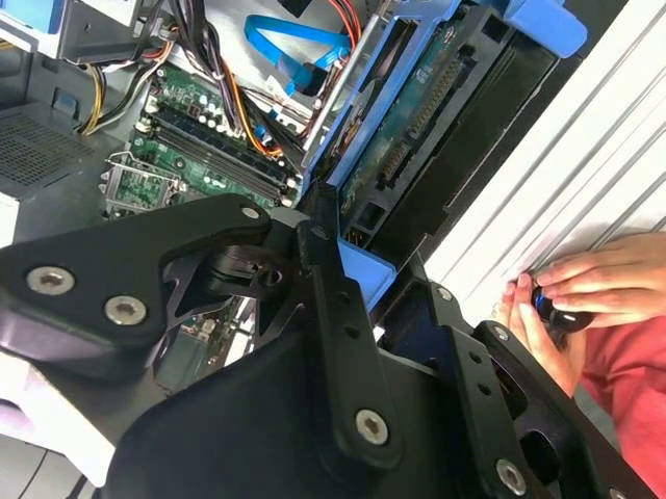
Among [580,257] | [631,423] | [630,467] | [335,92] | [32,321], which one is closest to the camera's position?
[32,321]

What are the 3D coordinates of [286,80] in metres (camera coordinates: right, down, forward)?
(-0.042, -0.156, 0.387)

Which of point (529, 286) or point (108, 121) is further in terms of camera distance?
point (529, 286)

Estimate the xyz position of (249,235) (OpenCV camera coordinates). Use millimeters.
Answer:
(-21, -3, 108)

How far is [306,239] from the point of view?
11.3 centimetres

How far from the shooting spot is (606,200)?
42.5 centimetres

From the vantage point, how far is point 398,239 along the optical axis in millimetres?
133

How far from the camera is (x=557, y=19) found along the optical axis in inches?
3.83

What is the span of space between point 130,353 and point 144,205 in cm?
40.8

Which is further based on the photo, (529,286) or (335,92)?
(529,286)

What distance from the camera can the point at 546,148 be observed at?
40.3cm

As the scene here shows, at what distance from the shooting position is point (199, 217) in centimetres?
9.9

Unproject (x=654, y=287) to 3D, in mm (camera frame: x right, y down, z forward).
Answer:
(304, 39, 384)

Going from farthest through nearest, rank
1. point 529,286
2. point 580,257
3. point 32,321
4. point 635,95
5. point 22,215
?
1. point 529,286
2. point 580,257
3. point 635,95
4. point 22,215
5. point 32,321

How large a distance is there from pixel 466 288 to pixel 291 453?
45.4cm

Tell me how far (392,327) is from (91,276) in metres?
0.09

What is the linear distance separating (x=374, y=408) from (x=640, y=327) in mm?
710

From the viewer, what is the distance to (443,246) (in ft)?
1.51

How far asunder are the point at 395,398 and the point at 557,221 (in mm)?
428

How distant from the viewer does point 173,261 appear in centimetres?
8.7

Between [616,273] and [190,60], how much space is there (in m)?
0.44

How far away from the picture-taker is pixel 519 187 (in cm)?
42.4

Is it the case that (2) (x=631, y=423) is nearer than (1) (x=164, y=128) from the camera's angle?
No
